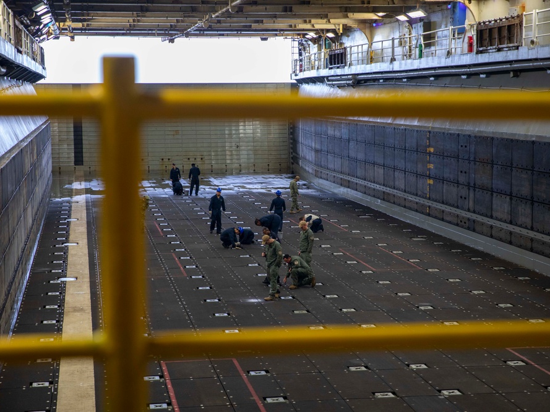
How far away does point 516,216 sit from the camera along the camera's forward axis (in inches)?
743

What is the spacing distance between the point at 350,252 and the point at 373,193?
29.4ft

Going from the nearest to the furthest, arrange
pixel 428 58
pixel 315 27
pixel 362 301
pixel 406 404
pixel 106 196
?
1. pixel 106 196
2. pixel 406 404
3. pixel 362 301
4. pixel 428 58
5. pixel 315 27

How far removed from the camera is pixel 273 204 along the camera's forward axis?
75.8 ft

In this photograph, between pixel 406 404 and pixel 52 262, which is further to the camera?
pixel 52 262

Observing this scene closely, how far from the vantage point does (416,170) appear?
25.1 meters

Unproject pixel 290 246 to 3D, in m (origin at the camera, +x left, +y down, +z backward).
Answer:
(-0.48, 1.26, -21.83)

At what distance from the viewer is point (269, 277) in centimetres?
1622

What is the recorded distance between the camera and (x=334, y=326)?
12923mm

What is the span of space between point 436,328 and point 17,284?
15.0 meters

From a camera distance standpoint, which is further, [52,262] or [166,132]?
[166,132]

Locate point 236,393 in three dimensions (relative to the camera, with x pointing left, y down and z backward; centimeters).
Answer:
(56, 275, -1037)

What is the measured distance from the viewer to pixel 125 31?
41645mm

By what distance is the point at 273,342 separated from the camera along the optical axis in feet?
6.29

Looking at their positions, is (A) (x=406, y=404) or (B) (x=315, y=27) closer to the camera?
(A) (x=406, y=404)

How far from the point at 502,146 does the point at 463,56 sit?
11.7 ft

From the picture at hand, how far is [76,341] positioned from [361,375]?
976 centimetres

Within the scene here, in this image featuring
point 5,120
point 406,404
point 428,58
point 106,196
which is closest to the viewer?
point 106,196

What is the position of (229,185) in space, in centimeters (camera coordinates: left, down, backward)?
(246, -110, -3803)

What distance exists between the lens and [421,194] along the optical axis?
24.8m

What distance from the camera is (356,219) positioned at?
86.8 feet

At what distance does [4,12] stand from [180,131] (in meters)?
21.8

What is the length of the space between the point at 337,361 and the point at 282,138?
33742mm
